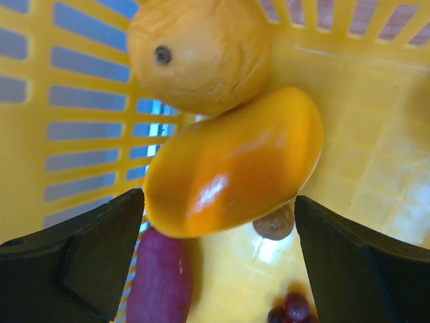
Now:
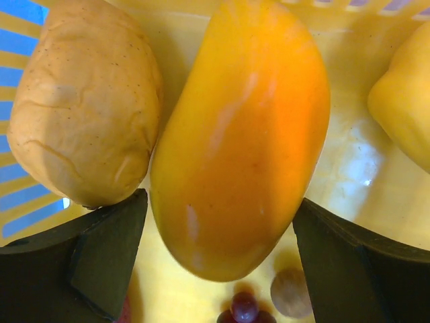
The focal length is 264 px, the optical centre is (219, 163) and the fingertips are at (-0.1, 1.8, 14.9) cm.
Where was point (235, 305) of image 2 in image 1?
[289, 303]
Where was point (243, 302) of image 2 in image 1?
[297, 301]
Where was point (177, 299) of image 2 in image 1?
[234, 287]
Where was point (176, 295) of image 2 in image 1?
[233, 283]
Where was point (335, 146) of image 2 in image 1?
[407, 171]
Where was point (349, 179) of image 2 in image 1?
[418, 203]
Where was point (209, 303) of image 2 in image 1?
[263, 296]
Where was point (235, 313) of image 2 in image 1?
[288, 310]
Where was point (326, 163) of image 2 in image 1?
[394, 185]
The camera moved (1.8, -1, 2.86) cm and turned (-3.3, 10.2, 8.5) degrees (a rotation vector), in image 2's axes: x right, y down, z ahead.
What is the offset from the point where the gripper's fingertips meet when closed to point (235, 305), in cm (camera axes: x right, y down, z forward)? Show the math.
In image 1: (289, 303)
Lens distortion: small
Without the rotation = (289, 303) rotated by (3.3, -10.2, -8.5) degrees = (257, 272)
Disparity in y = 272 - 305 = -33 px
Pixels from centre = 272 - 163 = 109 px
Depth = (focal length × move down - pixels from centre × move ahead) / disparity = (264 × (-1) - 109 × 2.86) / (-33) = (-264 - 311.74) / (-33) = -575.74 / (-33) = 17.4 cm
Right of the camera = (x - centre x) × depth / focal length = (235 - 219) × 17.4 / 264 = 1.1 cm
Down from the camera = (y - centre y) × depth / focal length = (305 - 163) × 17.4 / 264 = 9.4 cm
From the fingertips = (right, down, depth) - fingertips = (1.1, 9.4, 17.4) - (-0.1, 1.8, 14.9) = (1.2, 7.6, 2.5) cm
Between the fingers? no
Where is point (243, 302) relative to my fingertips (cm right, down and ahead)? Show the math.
In image 1: (297, 301)
Lens distortion: small
Without the rotation = (297, 301) rotated by (3.3, -10.2, -8.5) degrees = (264, 268)
Disparity in y = 268 - 302 = -34 px
Pixels from centre = 268 - 163 = 105 px
Depth = (focal length × move down - pixels from centre × move ahead) / disparity = (264 × (-1) - 105 × 2.86) / (-34) = (-264 - 300.3) / (-34) = -564.3 / (-34) = 16.6 cm
Right of the camera = (x - centre x) × depth / focal length = (243 - 219) × 16.6 / 264 = 1.5 cm
Down from the camera = (y - centre y) × depth / focal length = (302 - 163) × 16.6 / 264 = 8.7 cm
From the fingertips = (right, down, depth) - fingertips = (1.5, 8.7, 16.6) - (-0.1, 1.8, 14.9) = (1.6, 6.9, 1.7) cm
Between the fingers? no
